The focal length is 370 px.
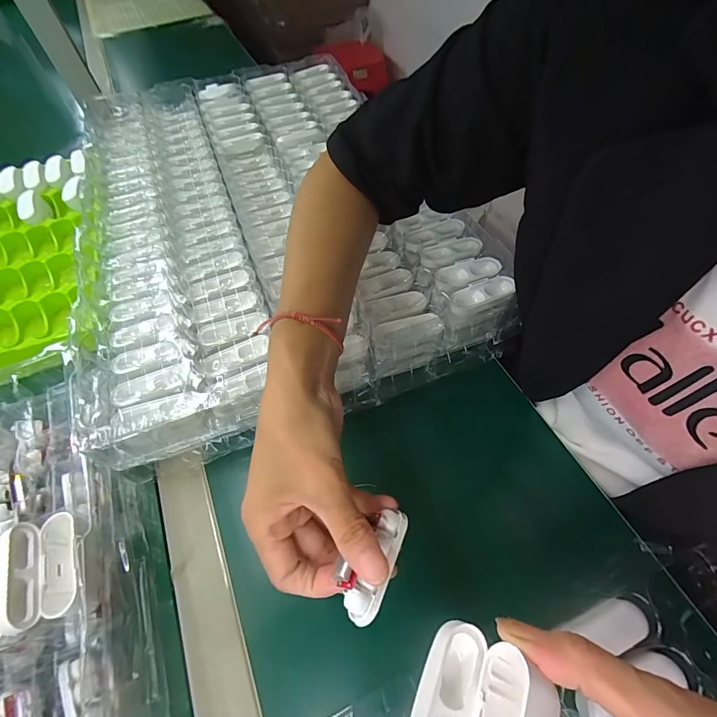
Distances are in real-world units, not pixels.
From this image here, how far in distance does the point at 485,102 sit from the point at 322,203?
13.2cm

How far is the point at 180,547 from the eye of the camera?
11.96 inches

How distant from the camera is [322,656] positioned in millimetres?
267

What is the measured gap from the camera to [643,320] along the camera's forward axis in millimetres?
198

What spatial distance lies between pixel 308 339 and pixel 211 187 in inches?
13.94

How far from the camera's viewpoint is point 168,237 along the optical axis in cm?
41.5

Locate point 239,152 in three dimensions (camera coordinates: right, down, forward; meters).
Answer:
(-0.165, -0.285, 0.518)

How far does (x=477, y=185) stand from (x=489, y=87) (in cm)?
5.7

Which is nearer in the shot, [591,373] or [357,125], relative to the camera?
[591,373]

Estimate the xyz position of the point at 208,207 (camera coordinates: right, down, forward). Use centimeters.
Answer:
(-18.5, -18.7, 46.1)

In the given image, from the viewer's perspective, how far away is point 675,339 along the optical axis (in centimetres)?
19.7

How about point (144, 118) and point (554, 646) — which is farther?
point (144, 118)

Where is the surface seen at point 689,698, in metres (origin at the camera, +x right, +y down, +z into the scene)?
(0.127, 0.131, 0.143)

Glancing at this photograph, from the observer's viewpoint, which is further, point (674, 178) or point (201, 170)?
point (201, 170)

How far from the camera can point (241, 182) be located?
48.0 centimetres

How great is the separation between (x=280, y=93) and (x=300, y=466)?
2.037 ft

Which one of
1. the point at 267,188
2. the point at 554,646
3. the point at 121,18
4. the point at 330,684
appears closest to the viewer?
the point at 554,646

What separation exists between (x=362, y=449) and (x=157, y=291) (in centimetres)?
25.4

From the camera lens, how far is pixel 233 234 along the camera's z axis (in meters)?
0.423

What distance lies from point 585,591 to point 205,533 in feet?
0.966

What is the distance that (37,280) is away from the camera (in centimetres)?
47.7

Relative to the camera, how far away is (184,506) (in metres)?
0.320

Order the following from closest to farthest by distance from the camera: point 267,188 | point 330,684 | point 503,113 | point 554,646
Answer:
1. point 554,646
2. point 503,113
3. point 330,684
4. point 267,188
